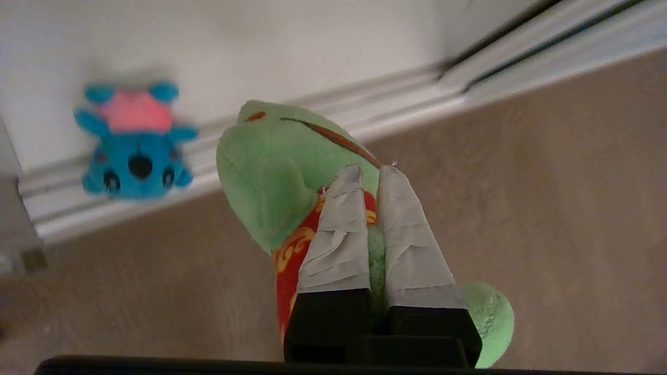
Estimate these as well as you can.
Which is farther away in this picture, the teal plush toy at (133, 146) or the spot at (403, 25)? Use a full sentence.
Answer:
Looking at the teal plush toy at (133, 146) and the spot at (403, 25), the one further back is the spot at (403, 25).
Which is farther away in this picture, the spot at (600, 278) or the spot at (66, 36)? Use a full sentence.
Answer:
Looking at the spot at (600, 278) and the spot at (66, 36), the one further back is the spot at (600, 278).
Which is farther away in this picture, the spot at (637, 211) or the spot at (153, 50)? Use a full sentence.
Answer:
Looking at the spot at (637, 211) and the spot at (153, 50), the one further back is the spot at (637, 211).
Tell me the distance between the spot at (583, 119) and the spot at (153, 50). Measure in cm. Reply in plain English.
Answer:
Straight-line distance, the spot at (583, 119) to the spot at (153, 50): 121.7 centimetres.
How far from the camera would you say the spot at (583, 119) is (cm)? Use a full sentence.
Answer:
The distance from the camera to the spot at (583, 119) is 107.0 centimetres.
